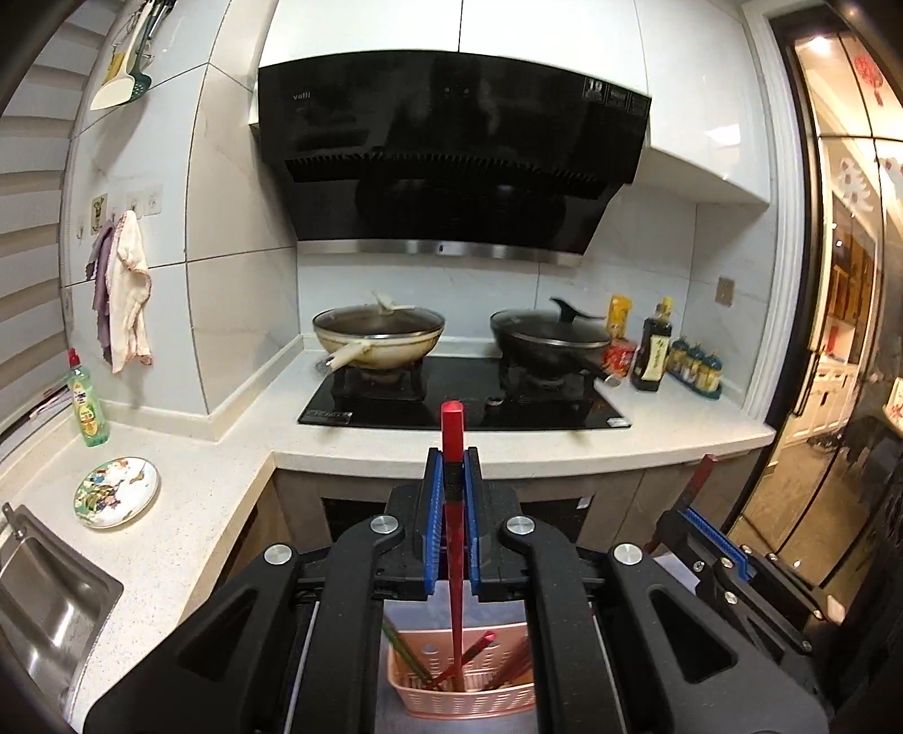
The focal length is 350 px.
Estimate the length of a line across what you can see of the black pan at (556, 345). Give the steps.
Physical size ≈ 28.0 cm
Edges: (493, 332), (608, 344)
Size in pixels = √((608 − 493)² + (344 − 332)²) = 116 px
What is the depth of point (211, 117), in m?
0.406
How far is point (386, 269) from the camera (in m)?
1.050
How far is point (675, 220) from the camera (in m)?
1.032
